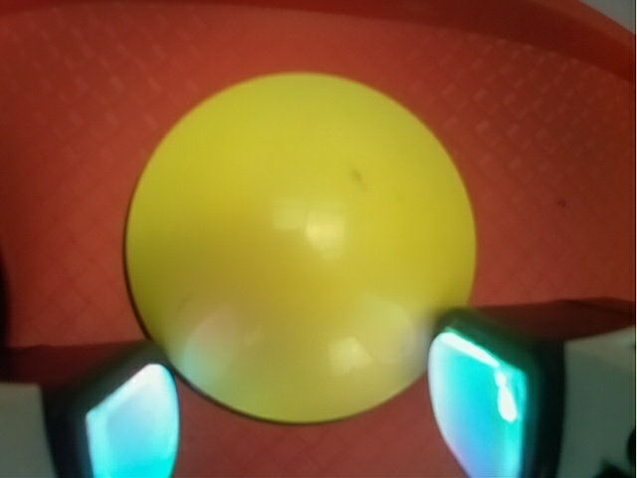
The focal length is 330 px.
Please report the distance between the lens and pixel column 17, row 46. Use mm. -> 89
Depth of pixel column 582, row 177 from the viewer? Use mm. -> 106
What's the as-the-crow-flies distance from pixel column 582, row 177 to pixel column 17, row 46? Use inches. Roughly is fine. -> 8
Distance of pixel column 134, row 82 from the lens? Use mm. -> 93
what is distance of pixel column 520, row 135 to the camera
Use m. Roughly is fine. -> 0.10
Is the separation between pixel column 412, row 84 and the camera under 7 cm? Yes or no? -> no
